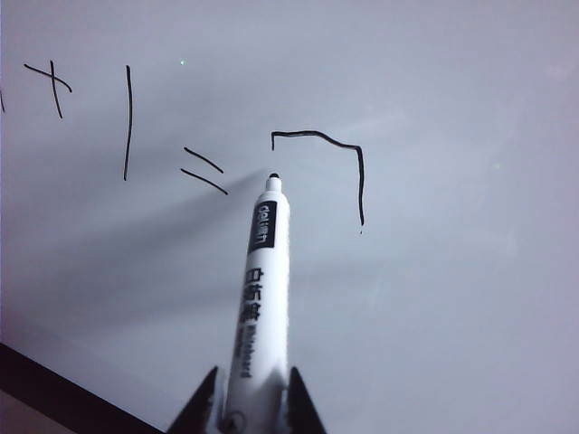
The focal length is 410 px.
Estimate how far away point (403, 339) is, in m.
0.233
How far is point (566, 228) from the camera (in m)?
0.171
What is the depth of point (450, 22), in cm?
15.2
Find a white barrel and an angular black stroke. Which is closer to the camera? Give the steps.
White barrel: pixel (258, 375), depth ≈ 10.0 cm
Angular black stroke: pixel (327, 137), depth ≈ 19.1 cm
Compare the depths: 10.0 < 19.1
Answer: white barrel
